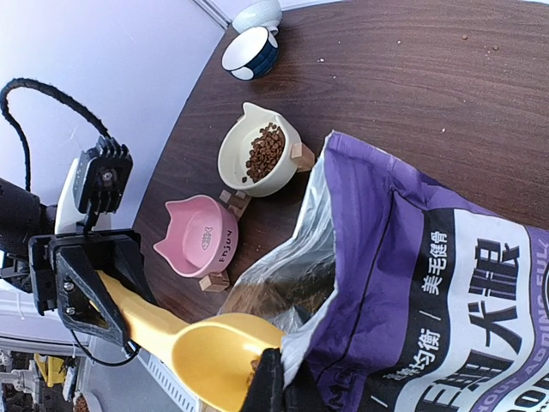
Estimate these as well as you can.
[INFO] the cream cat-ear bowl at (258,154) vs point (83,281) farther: the cream cat-ear bowl at (258,154)
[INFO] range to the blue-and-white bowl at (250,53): 0.476 m
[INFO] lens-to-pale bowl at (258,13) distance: 0.498 m
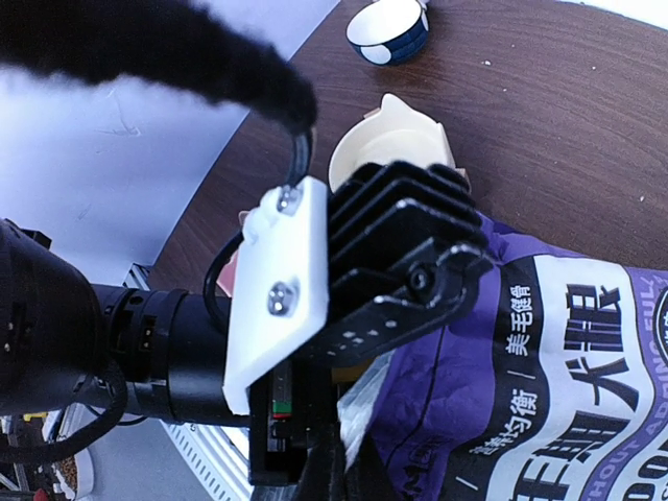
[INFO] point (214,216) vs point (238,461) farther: point (214,216)
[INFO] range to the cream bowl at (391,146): 0.371 m
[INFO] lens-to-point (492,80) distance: 0.371 m
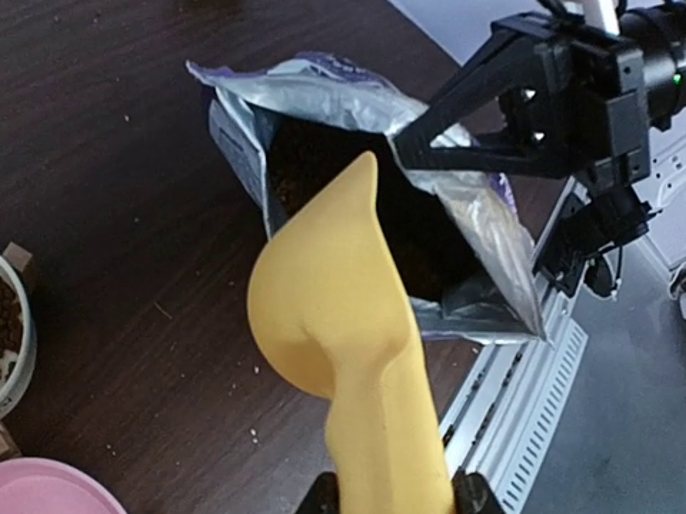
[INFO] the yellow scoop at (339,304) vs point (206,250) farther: point (206,250)
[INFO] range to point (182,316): 0.370 m
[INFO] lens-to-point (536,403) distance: 0.479 m
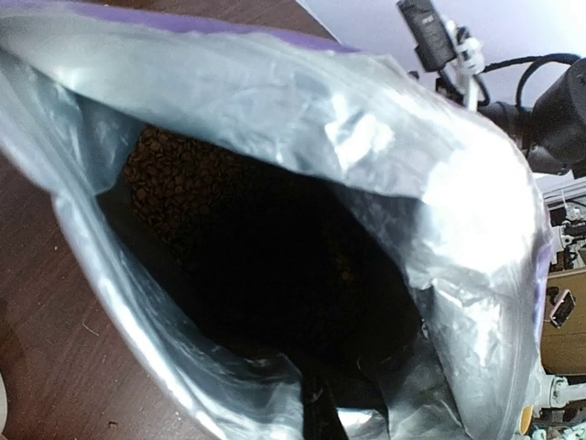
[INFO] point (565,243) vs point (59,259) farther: point (565,243)
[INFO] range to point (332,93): 0.072 m
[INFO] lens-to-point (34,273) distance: 0.211 m
